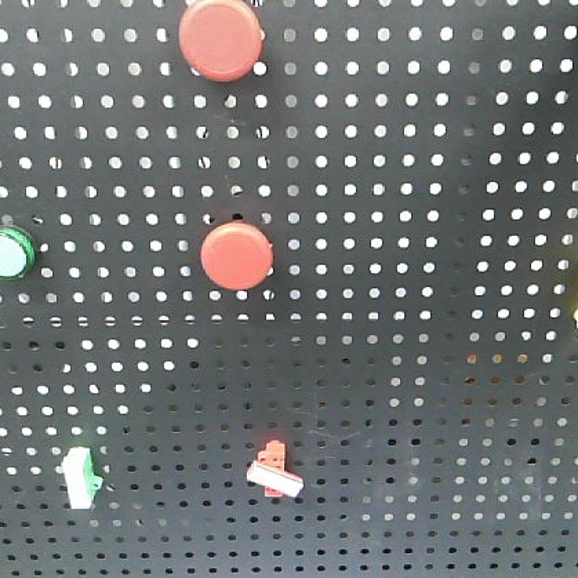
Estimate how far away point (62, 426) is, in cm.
44.0
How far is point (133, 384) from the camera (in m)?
0.425
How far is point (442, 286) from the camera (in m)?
0.403
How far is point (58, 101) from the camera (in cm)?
35.3
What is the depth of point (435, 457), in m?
0.457
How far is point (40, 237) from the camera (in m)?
0.384
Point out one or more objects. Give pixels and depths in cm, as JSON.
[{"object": "green round push button", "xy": [7, 254], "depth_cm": 37.4}]
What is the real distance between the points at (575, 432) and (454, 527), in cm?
10.9
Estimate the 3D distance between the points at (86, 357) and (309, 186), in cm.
17.3
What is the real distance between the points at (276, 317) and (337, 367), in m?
0.052
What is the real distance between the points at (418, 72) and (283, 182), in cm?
9.1
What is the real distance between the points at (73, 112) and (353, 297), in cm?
18.3
